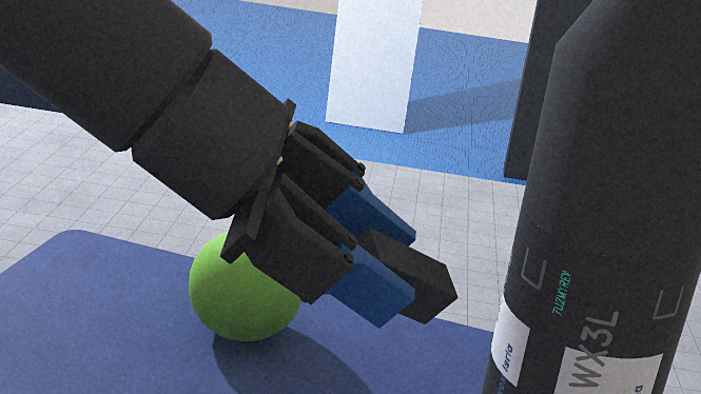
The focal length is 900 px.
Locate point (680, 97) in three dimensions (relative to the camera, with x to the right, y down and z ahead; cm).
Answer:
(13.3, -4.0, 36.0)

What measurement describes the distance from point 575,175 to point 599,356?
86 millimetres

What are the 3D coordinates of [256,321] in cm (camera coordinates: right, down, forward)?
(-5.6, 7.5, 54.5)

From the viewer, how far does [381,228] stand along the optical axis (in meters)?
0.439

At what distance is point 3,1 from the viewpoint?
33.9cm

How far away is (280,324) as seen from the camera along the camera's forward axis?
1.830ft

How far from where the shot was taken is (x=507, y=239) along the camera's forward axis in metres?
0.764

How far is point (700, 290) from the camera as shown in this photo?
720 millimetres

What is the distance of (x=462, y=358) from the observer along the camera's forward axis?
587mm

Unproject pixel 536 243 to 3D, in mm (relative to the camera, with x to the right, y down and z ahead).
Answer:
(86, 22, 415)

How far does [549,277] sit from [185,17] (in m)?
0.198

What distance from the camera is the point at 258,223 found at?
0.358m

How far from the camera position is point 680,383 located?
593 mm

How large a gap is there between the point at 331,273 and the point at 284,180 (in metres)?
0.044

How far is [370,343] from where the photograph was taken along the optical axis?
1.935 ft
